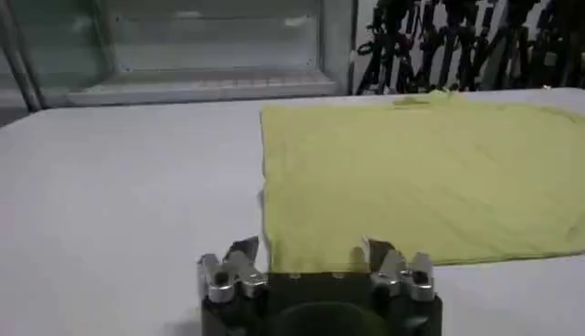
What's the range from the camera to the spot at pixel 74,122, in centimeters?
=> about 53.2 centimeters
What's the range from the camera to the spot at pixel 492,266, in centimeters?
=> about 22.0 centimeters
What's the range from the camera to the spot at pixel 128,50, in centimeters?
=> about 127.5 centimeters
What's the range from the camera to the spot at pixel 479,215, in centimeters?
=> about 27.3 centimeters
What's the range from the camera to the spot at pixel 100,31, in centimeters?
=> about 121.7 centimeters
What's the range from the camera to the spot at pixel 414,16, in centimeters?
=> about 101.5 centimeters
